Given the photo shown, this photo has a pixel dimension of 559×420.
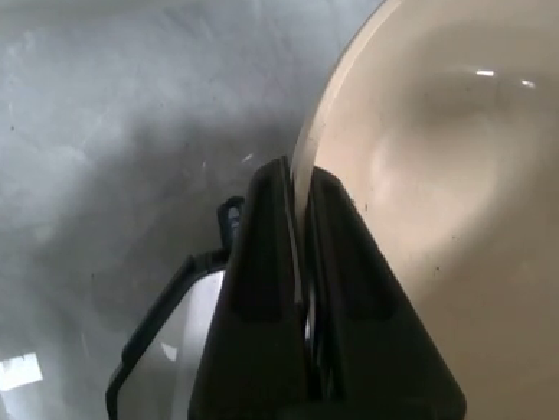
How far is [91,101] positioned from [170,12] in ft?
0.520

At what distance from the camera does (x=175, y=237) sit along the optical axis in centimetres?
66.1

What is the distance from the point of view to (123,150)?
2.060 feet

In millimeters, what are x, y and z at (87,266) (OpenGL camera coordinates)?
(-272, -79, -648)

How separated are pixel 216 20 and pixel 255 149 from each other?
0.180 metres

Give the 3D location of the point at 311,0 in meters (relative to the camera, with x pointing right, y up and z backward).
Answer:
(0.043, 0.287, -0.639)

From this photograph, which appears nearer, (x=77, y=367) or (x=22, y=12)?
(x=22, y=12)

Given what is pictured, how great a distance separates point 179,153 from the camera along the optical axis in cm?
64.2

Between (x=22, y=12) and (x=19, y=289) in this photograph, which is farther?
(x=19, y=289)

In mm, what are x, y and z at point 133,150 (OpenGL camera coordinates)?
(-201, 81, -630)

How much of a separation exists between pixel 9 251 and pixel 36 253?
3.6 centimetres

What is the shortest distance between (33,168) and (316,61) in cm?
41.2

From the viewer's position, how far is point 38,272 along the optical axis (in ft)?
2.094

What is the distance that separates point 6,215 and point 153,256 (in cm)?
20.4

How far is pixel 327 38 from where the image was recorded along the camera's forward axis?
65.1 cm

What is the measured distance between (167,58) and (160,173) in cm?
15.6

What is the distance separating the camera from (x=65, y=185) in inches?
24.52

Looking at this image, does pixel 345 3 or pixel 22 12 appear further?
pixel 345 3

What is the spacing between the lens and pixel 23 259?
2.071 ft

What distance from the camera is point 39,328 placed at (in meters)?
0.653

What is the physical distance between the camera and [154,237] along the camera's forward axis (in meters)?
0.657
